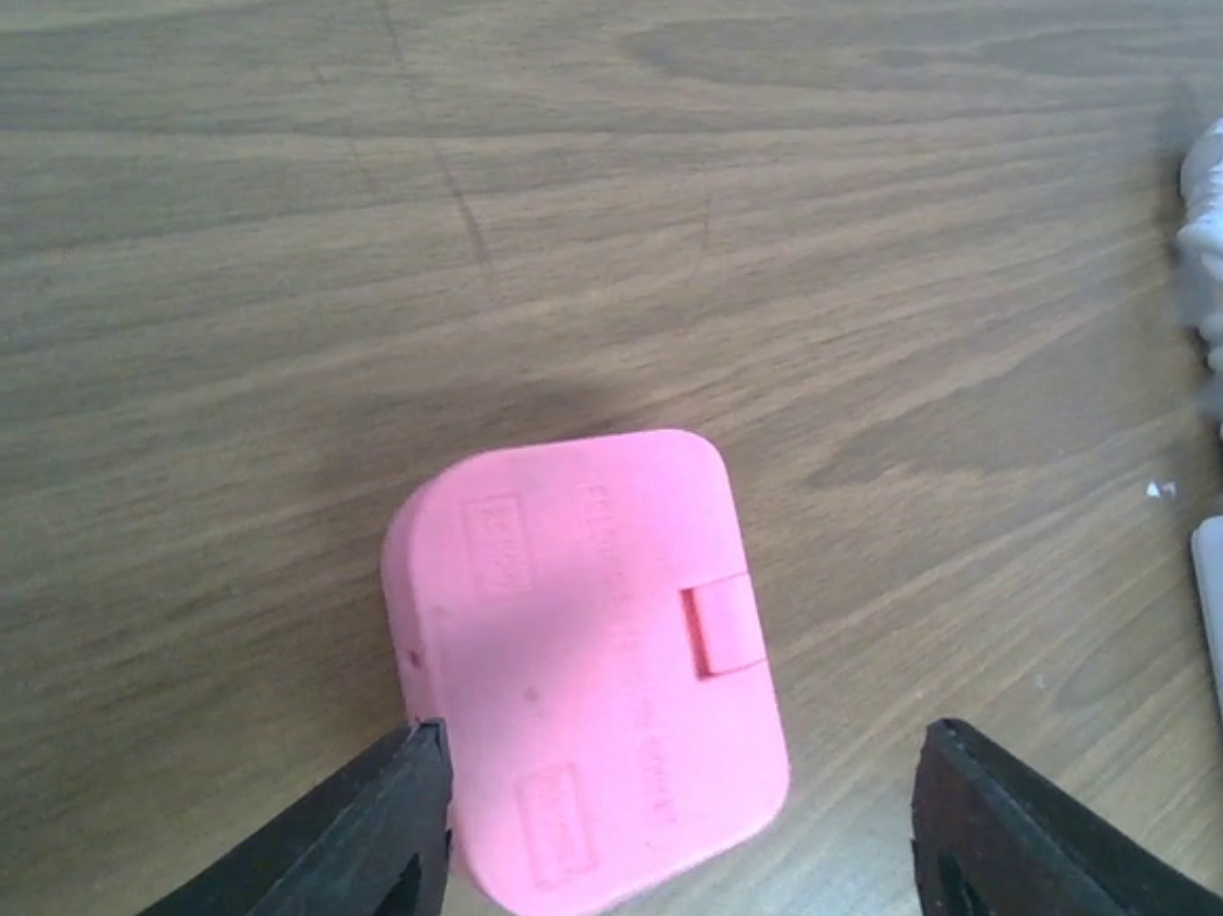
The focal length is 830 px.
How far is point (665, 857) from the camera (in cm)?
11.9
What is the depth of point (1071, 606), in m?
0.20
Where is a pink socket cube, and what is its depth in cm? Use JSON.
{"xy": [576, 627], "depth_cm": 11.8}
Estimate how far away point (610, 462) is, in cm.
12.5
